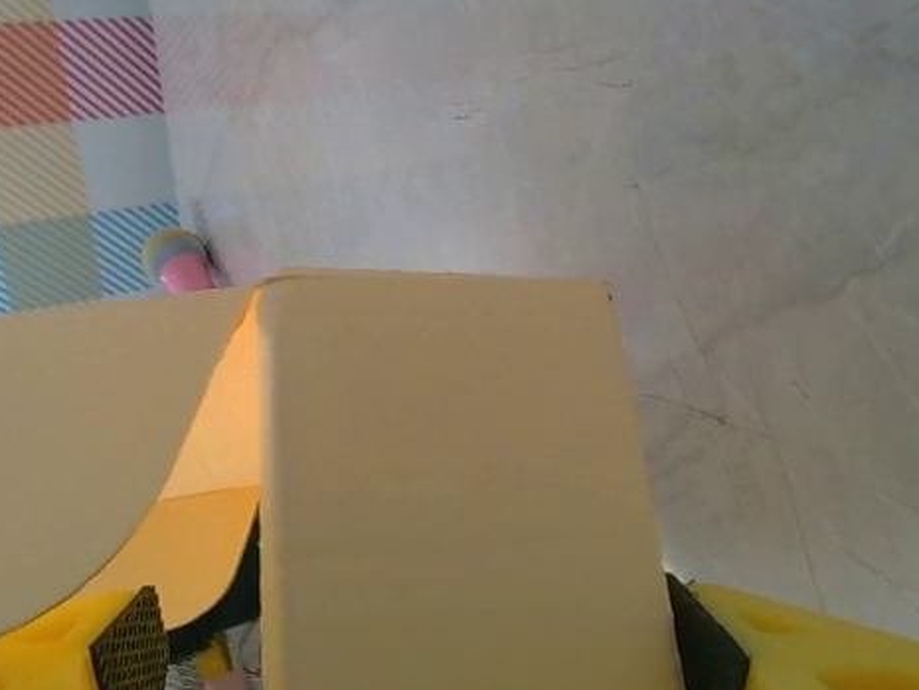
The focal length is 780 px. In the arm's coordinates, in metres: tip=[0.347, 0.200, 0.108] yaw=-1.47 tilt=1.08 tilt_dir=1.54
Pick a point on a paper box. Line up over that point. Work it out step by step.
Paper box: at (441, 511)
Going straight down, the gripper lands at: (908, 434)
Error right in the image ≈ 0.008 m (as if seen from straight overhead; perspective puts the point's pixel left of the landing spot)
Error up in the image ≈ 0.020 m (as if seen from straight overhead; perspective puts the point's pixel below the landing spot)
Image right, in the arm's axes = (cos(yaw), sin(yaw)) = (cos(-1.47), sin(-1.47)) = (0.101, -0.995)
Image up, in the arm's axes = (-sin(yaw), cos(yaw)) = (0.995, 0.101)
Move = error right × image right + error up × image up = 0.008 × (0.101, -0.995) + 0.020 × (0.995, 0.101) = (0.021, -0.006) m
Target = tip + move = (0.347, 0.200) + (0.021, -0.006) = (0.368, 0.194) m
Distance to move = √(0.021² + (-0.006)²) = 0.022 m
Lined up already (within 0.02 m)? 0.022 ≥ 0.02, so no
